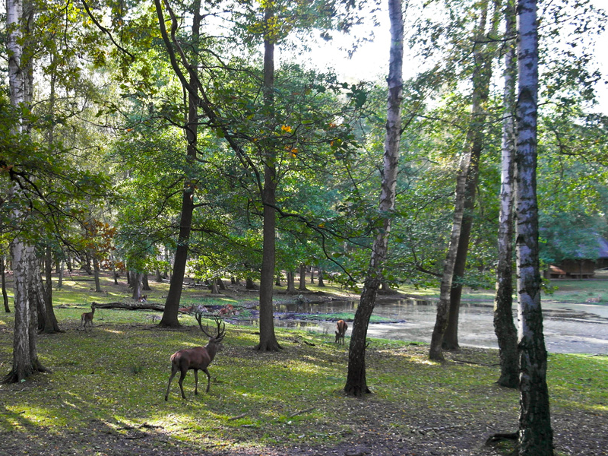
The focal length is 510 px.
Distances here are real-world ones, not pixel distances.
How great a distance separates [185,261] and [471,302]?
91.6 ft

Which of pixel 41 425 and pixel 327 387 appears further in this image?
pixel 327 387

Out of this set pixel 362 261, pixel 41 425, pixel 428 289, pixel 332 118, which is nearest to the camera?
pixel 332 118

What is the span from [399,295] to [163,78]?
113ft

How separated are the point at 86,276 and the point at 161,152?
3694cm

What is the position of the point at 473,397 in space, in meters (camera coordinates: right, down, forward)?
(3.18, 3.20, 9.63)

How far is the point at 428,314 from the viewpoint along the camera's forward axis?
3140 cm

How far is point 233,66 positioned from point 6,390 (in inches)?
406

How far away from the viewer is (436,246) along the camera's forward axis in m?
15.4

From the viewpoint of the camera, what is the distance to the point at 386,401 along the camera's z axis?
8912 millimetres

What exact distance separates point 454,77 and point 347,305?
28.8 meters

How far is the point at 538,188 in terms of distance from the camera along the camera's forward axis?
44.4ft

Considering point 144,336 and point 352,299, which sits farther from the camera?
point 352,299

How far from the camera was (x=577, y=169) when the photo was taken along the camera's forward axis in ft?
57.2

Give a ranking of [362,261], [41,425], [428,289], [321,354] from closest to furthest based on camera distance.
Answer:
[41,425], [362,261], [321,354], [428,289]

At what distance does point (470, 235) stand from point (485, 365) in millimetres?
3989

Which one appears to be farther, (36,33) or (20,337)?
(20,337)

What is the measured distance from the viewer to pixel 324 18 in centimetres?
930

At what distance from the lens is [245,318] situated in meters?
26.8

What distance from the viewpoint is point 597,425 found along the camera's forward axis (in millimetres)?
7437

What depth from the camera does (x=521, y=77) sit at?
5.65 m

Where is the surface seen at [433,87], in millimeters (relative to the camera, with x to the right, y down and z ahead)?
(2469, -2675, 9739)

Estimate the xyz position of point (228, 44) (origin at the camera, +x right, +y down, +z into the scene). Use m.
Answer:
(-2.40, -5.82, 16.00)
